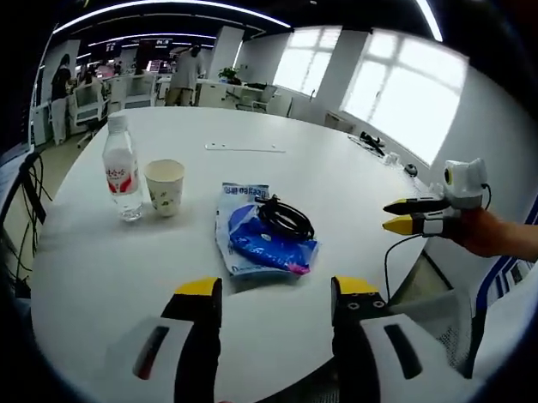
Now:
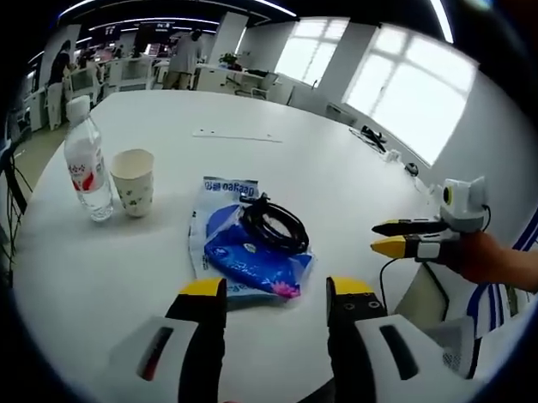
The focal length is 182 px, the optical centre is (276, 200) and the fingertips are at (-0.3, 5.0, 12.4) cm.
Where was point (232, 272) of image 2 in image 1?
[252, 256]
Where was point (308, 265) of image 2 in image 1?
[315, 248]
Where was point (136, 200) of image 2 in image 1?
[168, 201]
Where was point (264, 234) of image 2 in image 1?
[278, 226]
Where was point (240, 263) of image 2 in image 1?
[259, 249]
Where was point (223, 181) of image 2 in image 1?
[239, 186]
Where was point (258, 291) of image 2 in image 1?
[275, 269]
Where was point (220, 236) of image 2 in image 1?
[242, 228]
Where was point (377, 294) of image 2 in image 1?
[381, 285]
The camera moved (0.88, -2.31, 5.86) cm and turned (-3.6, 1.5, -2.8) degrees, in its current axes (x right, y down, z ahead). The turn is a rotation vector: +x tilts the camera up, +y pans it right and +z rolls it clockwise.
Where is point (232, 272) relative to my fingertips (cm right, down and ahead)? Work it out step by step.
In image 1: (252, 256)
Lens distortion: too large to triangulate
Estimated depth: about 19.8 cm
Right of the camera: about -5.3 cm
Down from the camera: about 8.5 cm
From the fingertips = (right, down, depth) - fingertips = (-5.3, 8.5, 19.8) - (-0.3, 5.0, 12.4) = (-5.0, 3.5, 7.4) cm
Between the fingers? no
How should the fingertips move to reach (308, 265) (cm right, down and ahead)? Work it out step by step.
In image 1: (315, 248)
Lens distortion: small
With the camera's turn undone = (315, 248) rotated by (3.6, -1.5, 2.8) degrees = (307, 237)
Parallax in y = 237 - 265 = -28 px
Pixels from centre = 237 - 200 = 37 px
Depth = (focal length * move down - pixels from centre * move ahead) / parallax = (182 * (-2.31) - 37 * 5.86) / (-28) = (-420.42 - 216.82) / (-28) = -637.24 / (-28) = 22.8 cm
Right of the camera: about 4.2 cm
Down from the camera: about 8.7 cm
From the fingertips = (right, down, depth) - fingertips = (4.2, 8.7, 22.8) - (-0.3, 5.0, 12.4) = (4.5, 3.7, 10.4) cm
Between the fingers? no
